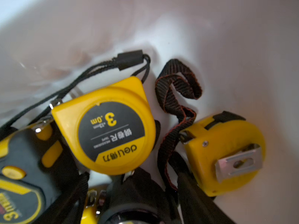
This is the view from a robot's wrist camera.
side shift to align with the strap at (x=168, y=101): Right: 0.028 m.
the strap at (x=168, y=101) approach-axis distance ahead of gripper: 0.032 m.
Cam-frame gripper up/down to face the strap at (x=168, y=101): Up.
